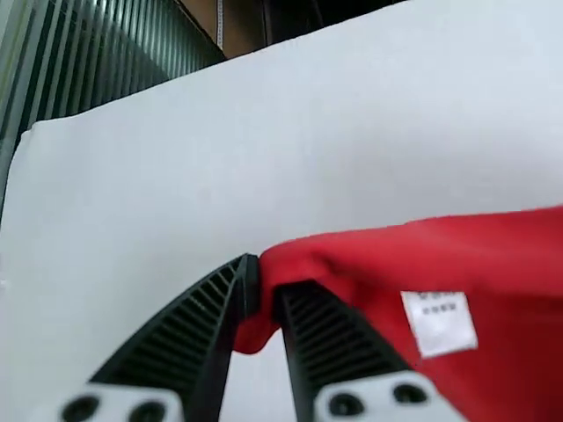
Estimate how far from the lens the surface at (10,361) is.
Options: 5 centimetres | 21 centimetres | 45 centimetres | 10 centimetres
45 centimetres
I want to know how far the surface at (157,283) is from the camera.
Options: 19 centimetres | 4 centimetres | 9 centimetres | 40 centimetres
40 centimetres
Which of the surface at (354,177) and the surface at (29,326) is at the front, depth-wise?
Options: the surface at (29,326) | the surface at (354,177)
the surface at (354,177)
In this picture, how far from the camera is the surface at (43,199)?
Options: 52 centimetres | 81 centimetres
52 centimetres
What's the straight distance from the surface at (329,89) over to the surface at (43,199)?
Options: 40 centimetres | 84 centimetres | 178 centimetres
40 centimetres
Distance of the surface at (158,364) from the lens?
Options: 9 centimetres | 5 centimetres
9 centimetres
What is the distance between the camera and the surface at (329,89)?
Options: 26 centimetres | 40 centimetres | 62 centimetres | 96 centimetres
40 centimetres
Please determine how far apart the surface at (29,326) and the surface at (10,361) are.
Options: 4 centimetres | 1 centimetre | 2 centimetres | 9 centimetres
4 centimetres
